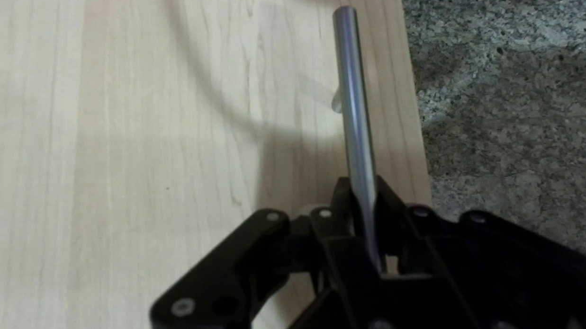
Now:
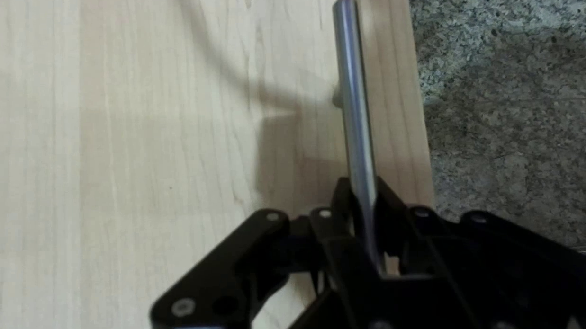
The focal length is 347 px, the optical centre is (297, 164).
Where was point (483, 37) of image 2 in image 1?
[489, 55]
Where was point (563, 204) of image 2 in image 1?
[580, 225]
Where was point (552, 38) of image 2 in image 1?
[559, 56]
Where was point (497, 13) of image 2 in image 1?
[502, 32]
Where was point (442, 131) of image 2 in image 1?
[450, 149]
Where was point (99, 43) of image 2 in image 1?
[102, 46]
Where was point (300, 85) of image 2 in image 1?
[301, 87]
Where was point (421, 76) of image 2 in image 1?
[427, 93]
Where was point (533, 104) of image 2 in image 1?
[543, 121]
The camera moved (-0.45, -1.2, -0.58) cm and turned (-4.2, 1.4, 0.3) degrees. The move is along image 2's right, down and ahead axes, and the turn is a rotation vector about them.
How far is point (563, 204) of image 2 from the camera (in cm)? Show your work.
Match in image 1: (580, 225)
Lens distortion: small
Corrected for the turn = (580, 225) rotated by (4.2, -1.4, -0.3) degrees = (564, 197)
Parallax in y = 197 - 204 = -7 px, too small to triangulate
Depth: about 51.2 cm
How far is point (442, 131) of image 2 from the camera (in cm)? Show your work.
Match in image 1: (450, 149)
Lens distortion: small
Corrected for the turn = (450, 149) rotated by (4.2, -1.4, -0.3) degrees = (441, 123)
Parallax in y = 123 - 131 = -8 px, too small to triangulate
Depth: about 50.5 cm
